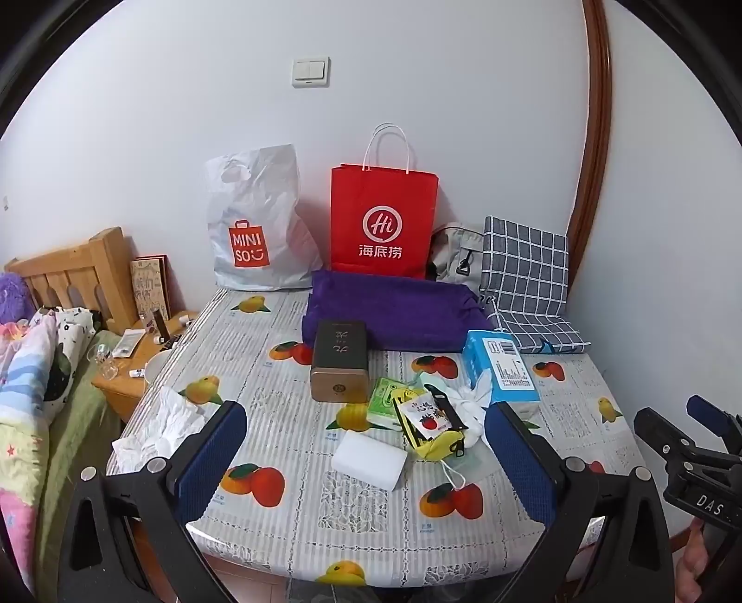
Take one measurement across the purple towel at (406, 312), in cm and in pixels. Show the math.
True size ≈ 35.7 cm
Edge pixels: (307, 307), (485, 317)
Apparent size = √((485 - 307)² + (317 - 307)²) = 178 px
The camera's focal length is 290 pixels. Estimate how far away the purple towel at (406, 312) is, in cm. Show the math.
Depth = focal length × true size / apparent size = 290 × 35.7 / 178 = 58.2 cm
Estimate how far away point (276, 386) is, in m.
0.42
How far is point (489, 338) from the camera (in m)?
0.45
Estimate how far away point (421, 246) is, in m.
0.62
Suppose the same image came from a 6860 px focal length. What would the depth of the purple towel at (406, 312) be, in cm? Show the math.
Depth = focal length × true size / apparent size = 6860 × 35.7 / 178 = 1375.9 cm
